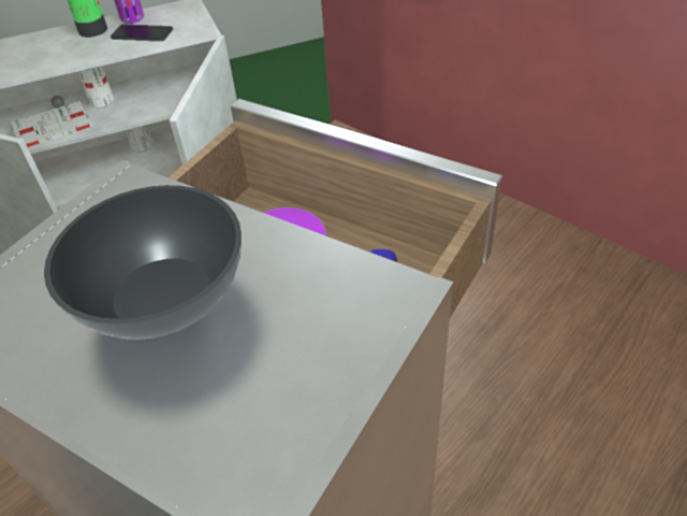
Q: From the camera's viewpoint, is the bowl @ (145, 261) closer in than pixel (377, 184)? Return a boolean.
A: True
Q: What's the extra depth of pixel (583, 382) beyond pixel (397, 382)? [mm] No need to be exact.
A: Around 411 millimeters.
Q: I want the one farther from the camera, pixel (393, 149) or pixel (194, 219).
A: Pixel (393, 149).
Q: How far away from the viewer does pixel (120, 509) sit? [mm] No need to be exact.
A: Around 339 millimeters.
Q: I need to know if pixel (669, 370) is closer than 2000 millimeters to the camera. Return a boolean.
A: True
